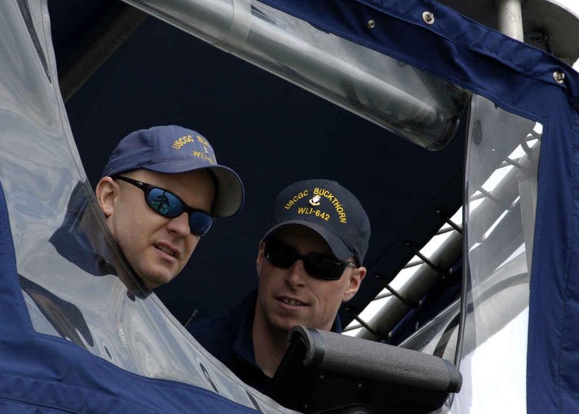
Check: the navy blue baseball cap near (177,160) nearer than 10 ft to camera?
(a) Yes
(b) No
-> a
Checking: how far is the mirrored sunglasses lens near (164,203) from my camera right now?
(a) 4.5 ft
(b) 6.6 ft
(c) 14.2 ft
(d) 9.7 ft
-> b
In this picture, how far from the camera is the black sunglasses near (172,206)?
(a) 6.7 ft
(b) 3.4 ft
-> a
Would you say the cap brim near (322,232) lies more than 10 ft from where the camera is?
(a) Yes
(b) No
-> b
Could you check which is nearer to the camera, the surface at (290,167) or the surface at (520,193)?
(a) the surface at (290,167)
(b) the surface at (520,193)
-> b
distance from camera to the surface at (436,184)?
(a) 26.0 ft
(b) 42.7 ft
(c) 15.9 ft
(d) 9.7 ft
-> d
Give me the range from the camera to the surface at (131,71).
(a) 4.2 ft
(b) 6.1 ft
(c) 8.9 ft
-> c
